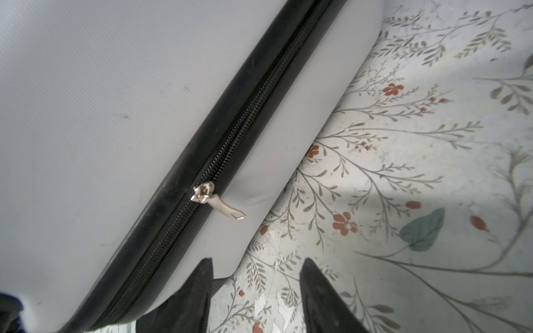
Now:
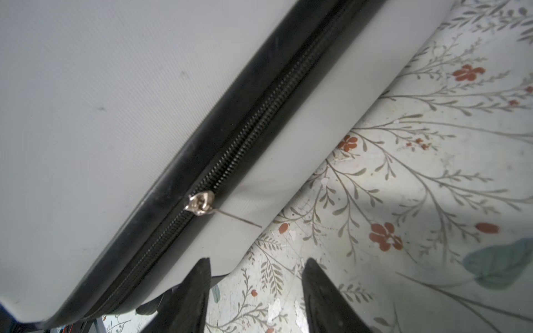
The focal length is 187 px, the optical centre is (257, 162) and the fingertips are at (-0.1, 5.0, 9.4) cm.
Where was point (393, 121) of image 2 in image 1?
[344, 129]
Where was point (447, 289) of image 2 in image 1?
[390, 258]
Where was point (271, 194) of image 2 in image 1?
[257, 195]
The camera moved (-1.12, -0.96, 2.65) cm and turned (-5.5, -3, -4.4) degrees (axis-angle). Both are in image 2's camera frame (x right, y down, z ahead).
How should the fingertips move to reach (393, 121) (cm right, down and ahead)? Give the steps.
Match in image 1: (344, 129)
Lens distortion: small
With the camera's turn undone = (344, 129) rotated by (5.5, 3, 4.4) degrees = (361, 117)
Parallax in x = 361 - 393 = -32 px
Pixels from centre = 361 - 257 = 104 px
Depth = (focal length * move right - pixels from centre * move ahead) / parallax = (187 * (-1.12) - 104 * 2.65) / (-32) = (-209.44 - 275.6) / (-32) = -485.04 / (-32) = 15.2 cm
Right of the camera ~ 11.1 cm
Down from the camera ~ -3.1 cm
From the fingertips = (right, down, depth) - fingertips = (11.1, -3.1, 15.2) - (-0.1, 5.0, 9.4) = (11.2, -8.1, 5.8) cm
Is that point where the fingertips would close? no
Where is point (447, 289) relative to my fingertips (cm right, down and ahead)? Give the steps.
Match in image 1: (390, 258)
Lens distortion: small
With the camera's turn undone = (390, 258) rotated by (5.5, 3, 4.4) degrees = (391, 249)
Parallax in x = 391 - 447 = -56 px
Pixels from centre = 391 - 257 = 134 px
Depth = (focal length * move right - pixels from centre * move ahead) / parallax = (187 * (-1.12) - 134 * 2.65) / (-56) = (-209.44 - 355.1) / (-56) = -564.54 / (-56) = 10.1 cm
Right of the camera ~ 10.3 cm
Down from the camera ~ 6.5 cm
From the fingertips = (right, down, depth) - fingertips = (10.3, 6.5, 10.1) - (-0.1, 5.0, 9.4) = (10.4, 1.5, 0.7) cm
Is that point where the fingertips would close? no
